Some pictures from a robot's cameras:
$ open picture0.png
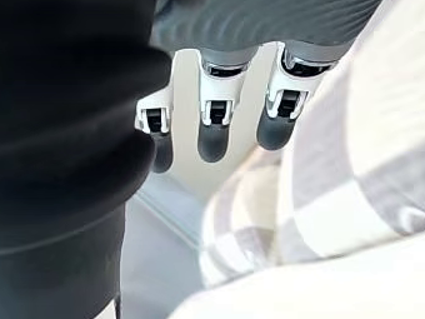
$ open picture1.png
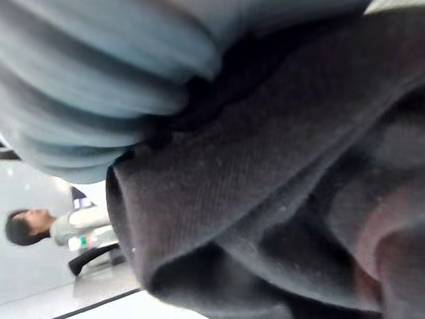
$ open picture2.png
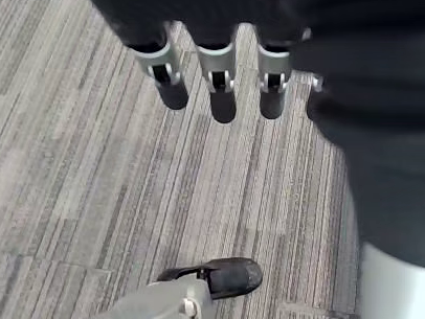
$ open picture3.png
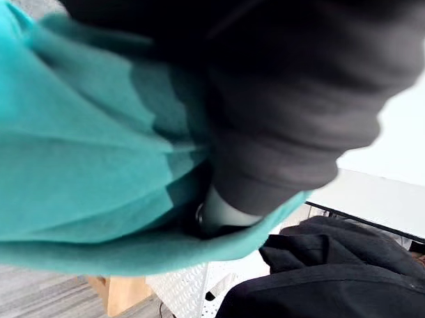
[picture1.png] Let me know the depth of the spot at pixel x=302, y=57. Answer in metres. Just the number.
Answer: 0.059
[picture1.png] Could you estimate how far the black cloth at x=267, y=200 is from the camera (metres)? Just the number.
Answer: 0.061
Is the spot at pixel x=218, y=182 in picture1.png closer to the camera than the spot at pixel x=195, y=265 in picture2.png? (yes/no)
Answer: yes
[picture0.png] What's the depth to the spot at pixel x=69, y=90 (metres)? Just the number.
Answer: 0.048
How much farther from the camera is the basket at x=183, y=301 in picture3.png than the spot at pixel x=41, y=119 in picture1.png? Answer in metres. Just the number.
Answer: 0.252
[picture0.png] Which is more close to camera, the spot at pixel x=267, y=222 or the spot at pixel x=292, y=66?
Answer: spot at pixel x=292, y=66
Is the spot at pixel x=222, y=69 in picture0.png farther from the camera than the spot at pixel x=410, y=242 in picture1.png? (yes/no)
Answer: yes
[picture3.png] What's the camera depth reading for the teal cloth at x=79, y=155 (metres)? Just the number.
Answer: 0.081
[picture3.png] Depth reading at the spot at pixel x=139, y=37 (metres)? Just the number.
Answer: 0.080
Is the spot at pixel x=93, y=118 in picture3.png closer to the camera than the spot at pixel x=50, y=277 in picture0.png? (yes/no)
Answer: no
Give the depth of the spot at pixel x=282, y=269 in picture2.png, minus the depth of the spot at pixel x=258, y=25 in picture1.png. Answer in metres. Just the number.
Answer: 0.486
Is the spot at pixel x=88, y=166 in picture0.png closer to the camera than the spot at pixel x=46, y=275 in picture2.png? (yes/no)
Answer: yes
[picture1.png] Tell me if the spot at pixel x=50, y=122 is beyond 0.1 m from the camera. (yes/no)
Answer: no
